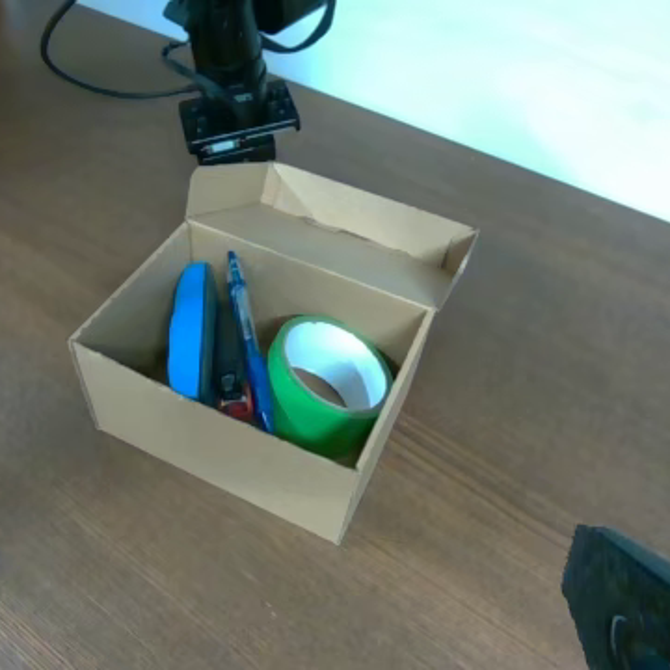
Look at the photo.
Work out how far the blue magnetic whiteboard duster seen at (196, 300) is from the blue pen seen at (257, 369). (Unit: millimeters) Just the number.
70
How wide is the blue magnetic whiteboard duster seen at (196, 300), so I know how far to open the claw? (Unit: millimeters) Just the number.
30
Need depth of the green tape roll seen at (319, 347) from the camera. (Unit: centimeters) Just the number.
44.0
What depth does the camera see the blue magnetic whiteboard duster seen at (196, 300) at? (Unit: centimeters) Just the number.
42.5
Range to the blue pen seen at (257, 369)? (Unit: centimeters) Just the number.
39.7
